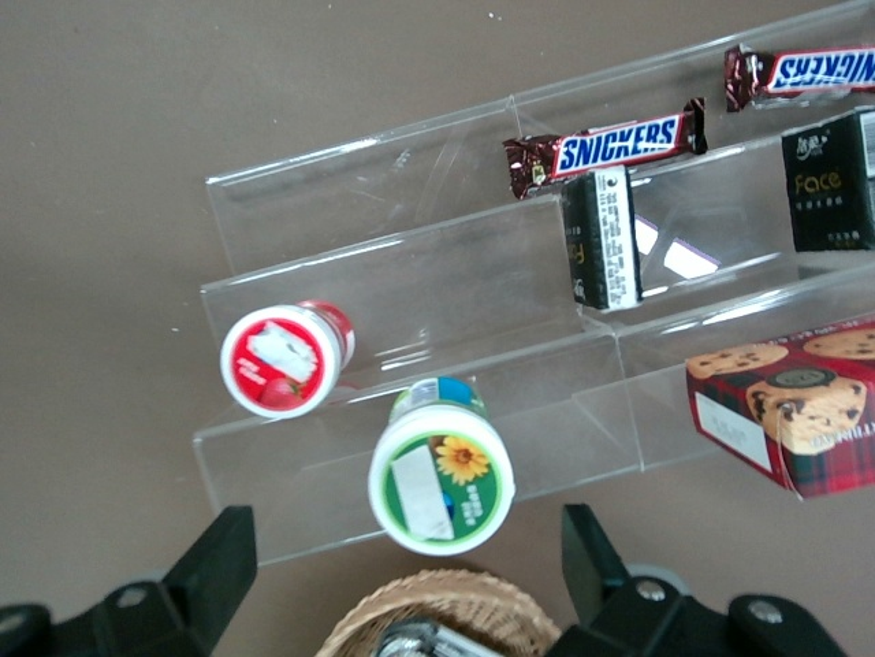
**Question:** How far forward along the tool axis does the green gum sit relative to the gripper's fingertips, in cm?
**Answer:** 4.0 cm

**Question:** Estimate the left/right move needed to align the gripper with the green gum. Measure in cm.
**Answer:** right 0.9 cm

